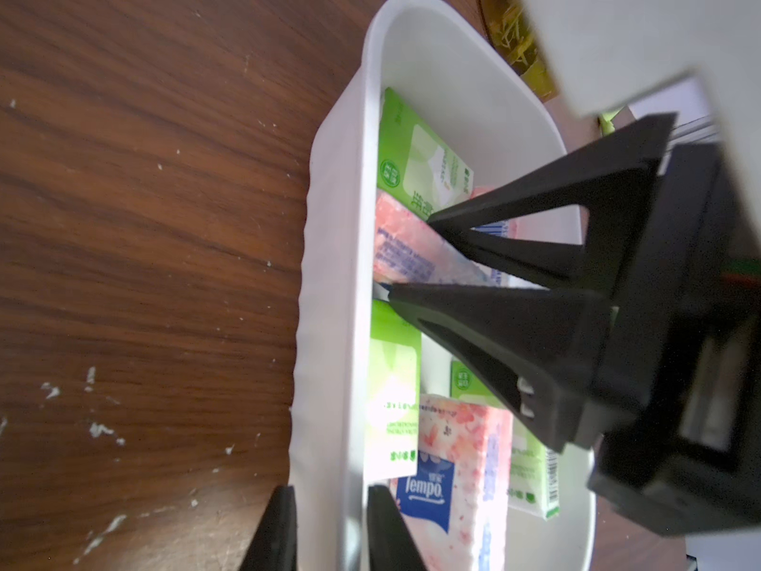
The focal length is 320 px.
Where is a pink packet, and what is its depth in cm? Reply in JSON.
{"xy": [452, 500], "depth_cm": 14.1}
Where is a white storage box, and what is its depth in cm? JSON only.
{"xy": [426, 56], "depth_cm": 14.7}
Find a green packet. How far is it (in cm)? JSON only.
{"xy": [534, 460], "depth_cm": 16.5}
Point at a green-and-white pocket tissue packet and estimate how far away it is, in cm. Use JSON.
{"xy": [395, 351], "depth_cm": 14.3}
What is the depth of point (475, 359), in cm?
12.9
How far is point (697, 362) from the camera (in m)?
0.069
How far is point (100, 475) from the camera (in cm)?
10.7
